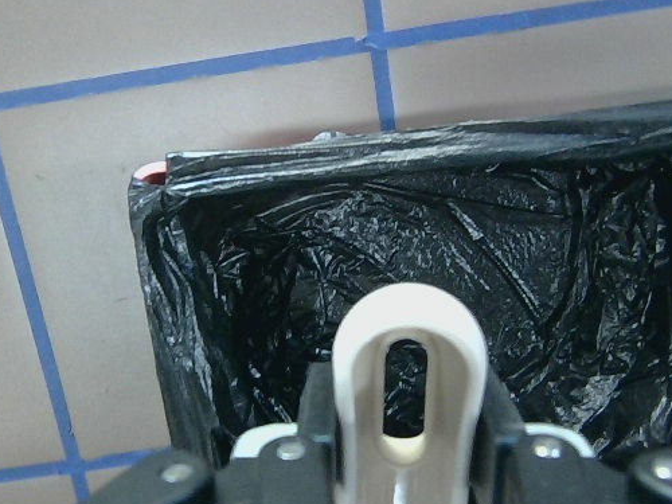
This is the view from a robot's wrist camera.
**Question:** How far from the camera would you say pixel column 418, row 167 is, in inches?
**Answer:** 10.2 in

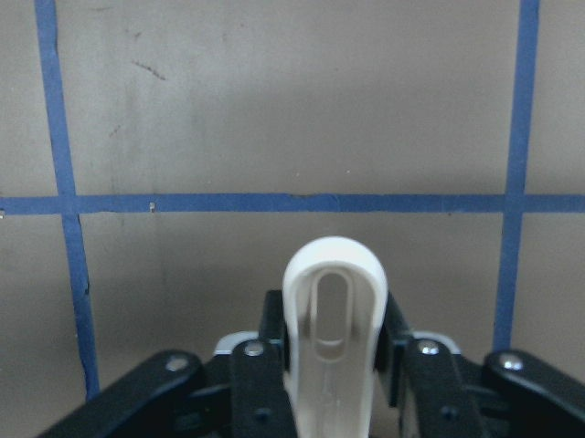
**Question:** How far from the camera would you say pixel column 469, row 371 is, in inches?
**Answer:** 4.2 in

